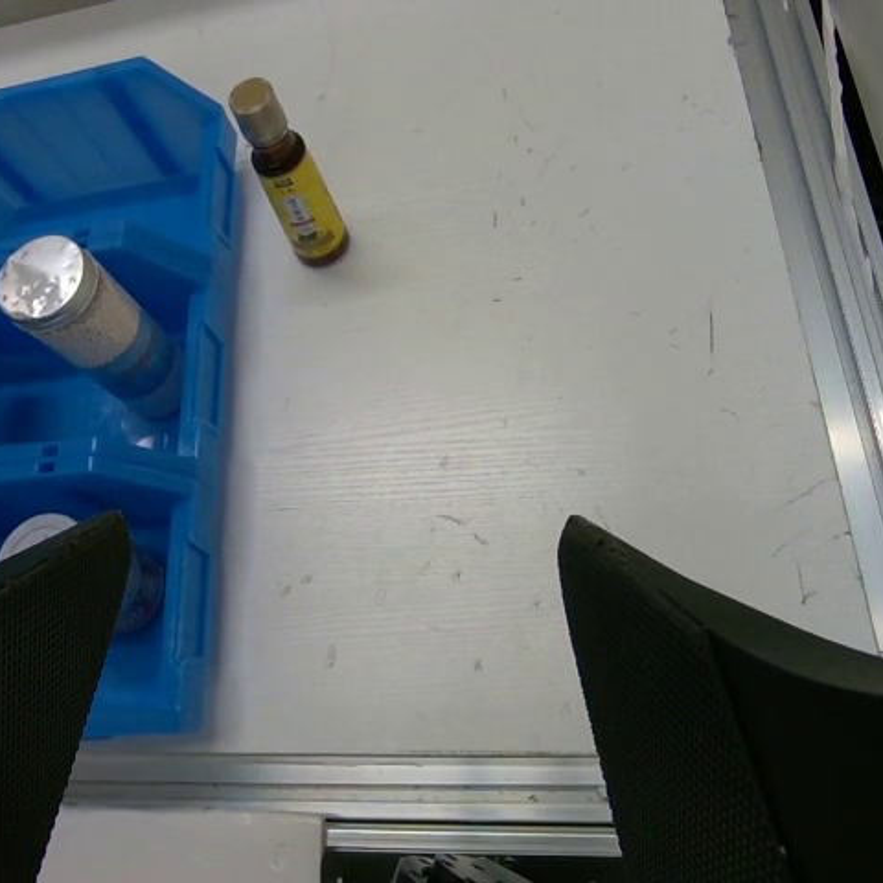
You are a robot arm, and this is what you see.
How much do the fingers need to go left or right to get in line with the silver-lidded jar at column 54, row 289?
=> Left by 17.4cm
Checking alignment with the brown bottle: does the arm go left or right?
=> Left
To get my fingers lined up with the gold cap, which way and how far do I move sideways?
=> Left by 6.5cm
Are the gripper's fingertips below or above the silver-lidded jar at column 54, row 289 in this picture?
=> Below
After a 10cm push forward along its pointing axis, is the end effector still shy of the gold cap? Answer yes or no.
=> Yes
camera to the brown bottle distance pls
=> 46.9cm
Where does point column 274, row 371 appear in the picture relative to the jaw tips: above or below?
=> Above
